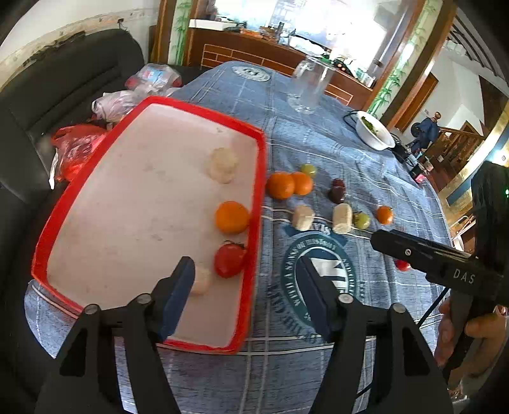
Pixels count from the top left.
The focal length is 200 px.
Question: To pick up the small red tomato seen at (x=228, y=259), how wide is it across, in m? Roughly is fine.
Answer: 0.03 m

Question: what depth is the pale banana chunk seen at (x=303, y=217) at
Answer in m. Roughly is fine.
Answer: 0.23 m

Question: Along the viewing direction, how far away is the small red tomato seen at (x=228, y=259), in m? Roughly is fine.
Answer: 0.17 m

